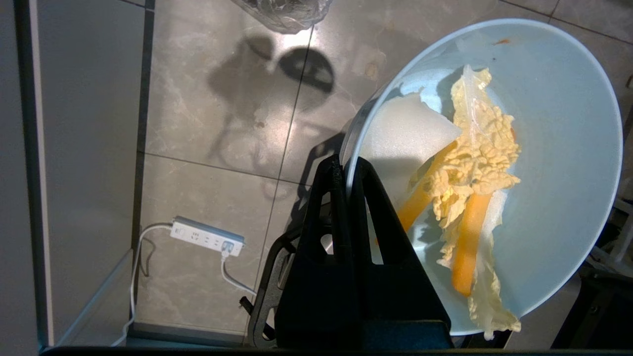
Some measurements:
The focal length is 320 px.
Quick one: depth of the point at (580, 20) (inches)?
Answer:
34.5 in
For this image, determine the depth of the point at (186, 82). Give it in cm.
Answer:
83.6 cm
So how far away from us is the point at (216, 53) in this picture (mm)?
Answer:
817 mm
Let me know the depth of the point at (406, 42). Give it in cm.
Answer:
85.4 cm
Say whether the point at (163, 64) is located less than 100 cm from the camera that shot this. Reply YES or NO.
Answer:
YES
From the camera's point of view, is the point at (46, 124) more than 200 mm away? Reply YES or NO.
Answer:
YES
